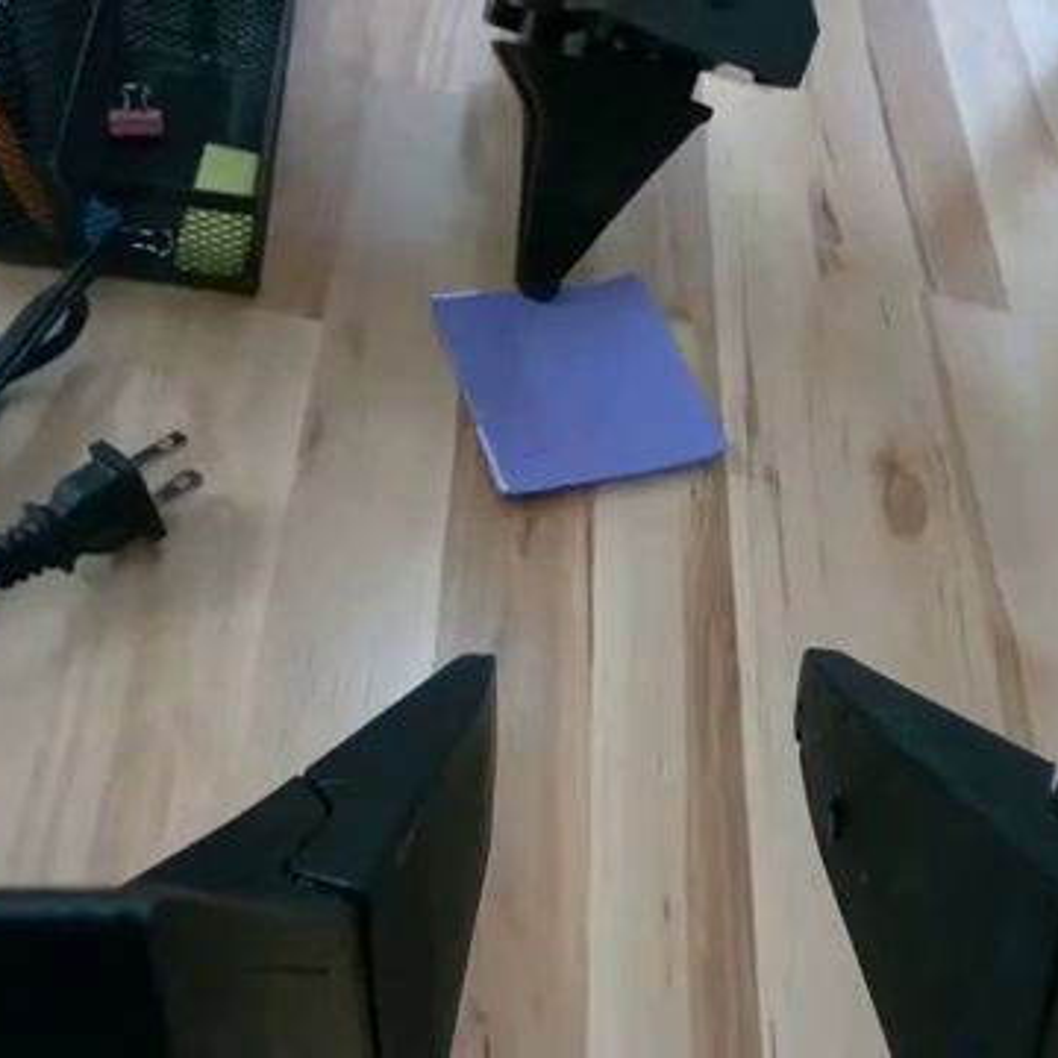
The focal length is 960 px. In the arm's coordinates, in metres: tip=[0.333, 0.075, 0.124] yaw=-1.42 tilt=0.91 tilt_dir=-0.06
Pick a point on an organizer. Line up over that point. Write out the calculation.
Organizer: at (42, 119)
Spot straight below the gripper: (473, 902)
Error right in the picture ~ -0.131 m
Error up in the picture ~ 0.182 m
Picture right, in the arm's axes = (cos(yaw), sin(yaw)) = (cos(-1.42), sin(-1.42)) = (0.150, -0.989)
Picture up, in the arm's axes = (-sin(yaw), cos(yaw)) = (0.989, 0.150)
Move = error right * picture right + error up * picture up = -0.131 * (0.150, -0.989) + 0.182 * (0.989, 0.150) = (0.160, 0.157) m
Target = tip + move = (0.333, 0.075) + (0.160, 0.157) = (0.493, 0.232) m
Distance to move = sqrt(0.160**2 + 0.157**2) = 0.224 m
Lined up before the move (within 0.02 m)? 0.224 >= 0.02, so no
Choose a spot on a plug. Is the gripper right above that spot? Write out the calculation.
Plug: at (72, 515)
Spot straight below the gripper: (473, 902)
Error right in the picture ~ -0.103 m
Error up in the picture ~ 0.079 m
Picture right, in the arm's axes = (cos(yaw), sin(yaw)) = (cos(-1.42), sin(-1.42)) = (0.150, -0.989)
Picture up, in the arm's axes = (-sin(yaw), cos(yaw)) = (0.989, 0.150)
Move = error right * picture right + error up * picture up = -0.103 * (0.150, -0.989) + 0.079 * (0.989, 0.150) = (0.063, 0.114) m
Target = tip + move = (0.333, 0.075) + (0.063, 0.114) = (0.396, 0.189) m
Distance to move = sqrt(0.063**2 + 0.114**2) = 0.130 m
Lined up (within 0.02 m)? 0.130 >= 0.02, so no
